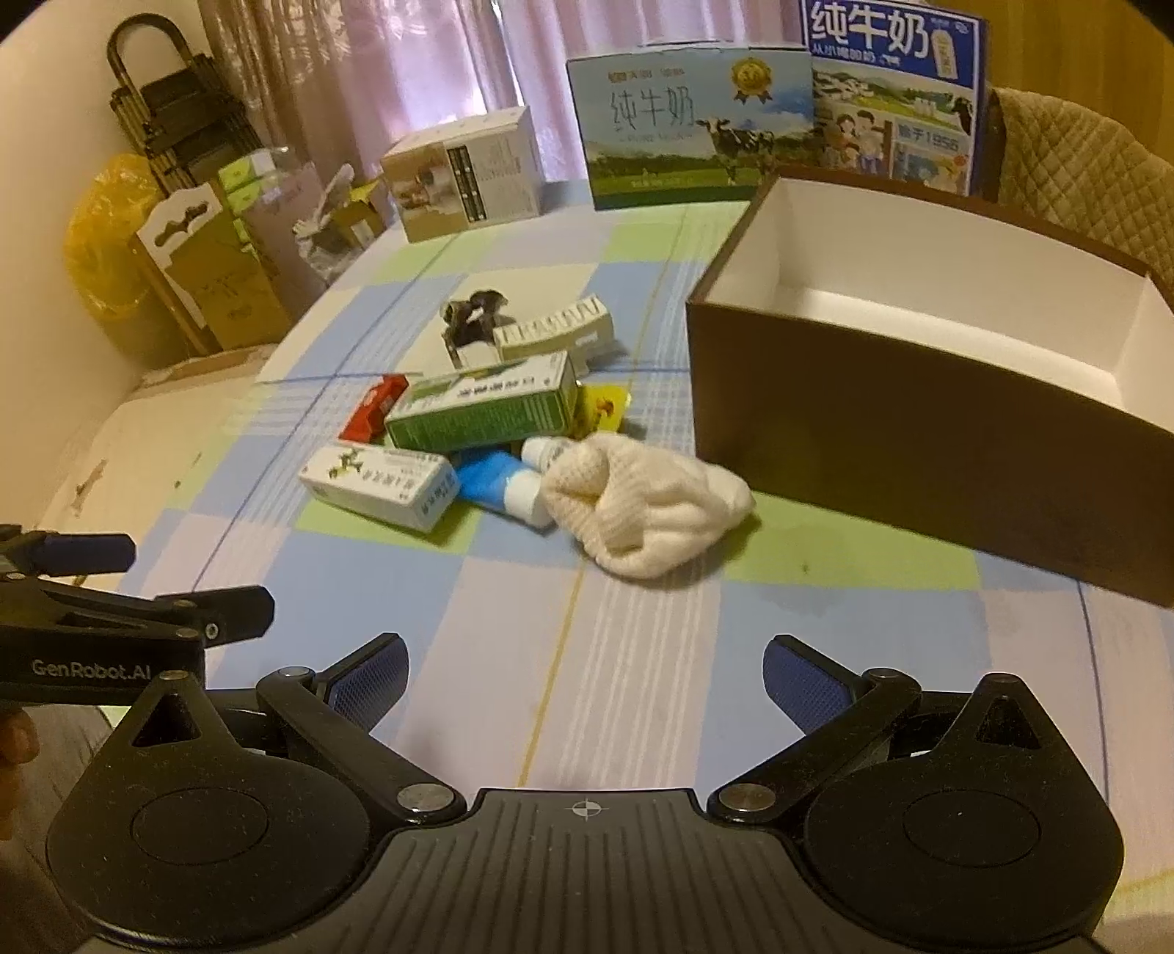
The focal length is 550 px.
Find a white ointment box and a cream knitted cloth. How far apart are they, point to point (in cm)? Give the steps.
White ointment box: at (378, 489), depth ~ 31.8 cm
Cream knitted cloth: at (646, 507), depth ~ 26.6 cm
Difference in the image plane ~ 15.6 cm
Depth difference = 31.8 - 26.6 = 5.2 cm
Straight-line distance = sqrt(difference in the image plane**2 + depth difference**2) = sqrt(15.6**2 + 5.2**2) = 16.4 cm
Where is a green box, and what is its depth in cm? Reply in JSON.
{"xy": [481, 412], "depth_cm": 32.3}
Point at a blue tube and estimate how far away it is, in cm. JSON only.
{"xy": [500, 485], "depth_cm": 31.9}
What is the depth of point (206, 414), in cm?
105.2
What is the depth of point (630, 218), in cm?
58.8
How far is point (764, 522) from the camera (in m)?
0.298
